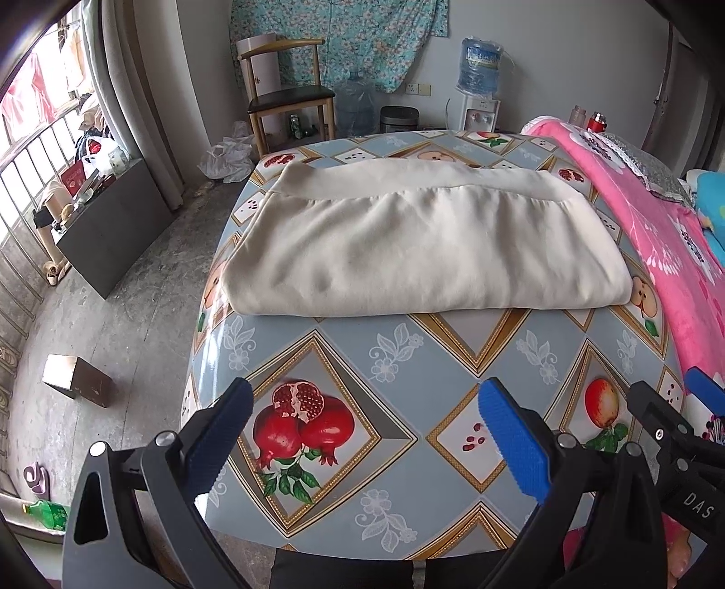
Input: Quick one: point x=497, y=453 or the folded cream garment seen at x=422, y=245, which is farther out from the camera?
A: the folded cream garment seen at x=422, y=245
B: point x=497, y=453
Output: A
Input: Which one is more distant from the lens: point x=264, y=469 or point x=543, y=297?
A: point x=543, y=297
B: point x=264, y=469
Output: A
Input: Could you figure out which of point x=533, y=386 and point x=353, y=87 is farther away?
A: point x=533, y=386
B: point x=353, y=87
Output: B
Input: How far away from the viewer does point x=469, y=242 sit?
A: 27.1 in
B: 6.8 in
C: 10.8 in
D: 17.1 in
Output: C
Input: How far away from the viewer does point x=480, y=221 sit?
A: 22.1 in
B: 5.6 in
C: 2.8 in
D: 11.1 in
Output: D
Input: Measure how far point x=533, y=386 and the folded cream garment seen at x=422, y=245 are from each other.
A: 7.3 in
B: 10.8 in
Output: A
